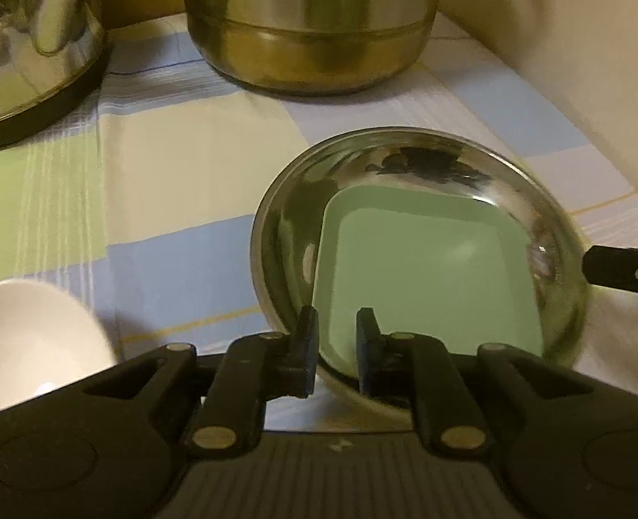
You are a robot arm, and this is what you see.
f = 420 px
### Depth-wise, which is further back, the white bowl located at (4, 348) or the square pale green plate located at (425, 274)? Answer in a sentence.
The square pale green plate is farther.

### Can you tell if the point at (302, 55) is more than 20 cm away from the camera?
Yes

### How far is the round steel bowl located at (294, 218) from the white bowl located at (4, 348)? Tell me briefly.
Estimated: 19.3 cm.

### What's the camera's distance to the round steel bowl located at (294, 218)? Tell me briefly.
Roughly 26.1 cm from the viewpoint.

